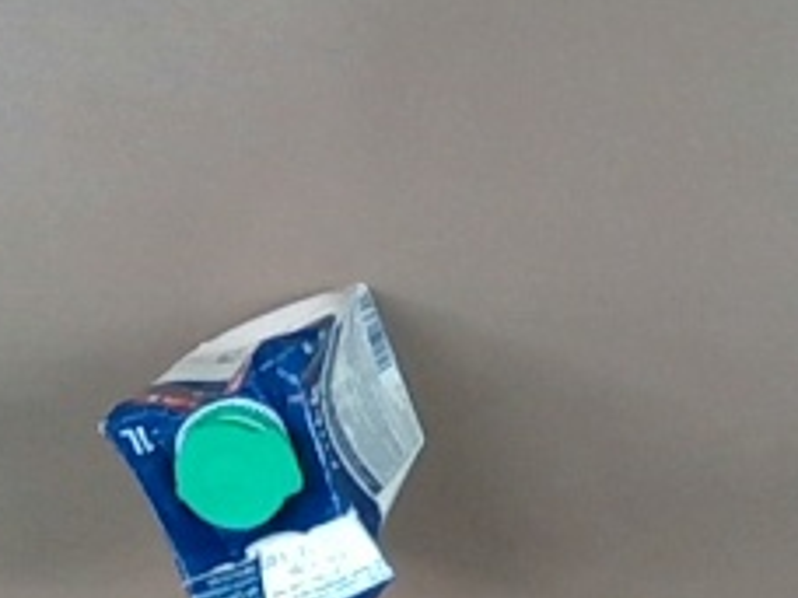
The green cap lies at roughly 35 cm from the camera.
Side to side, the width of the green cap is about 3 cm.
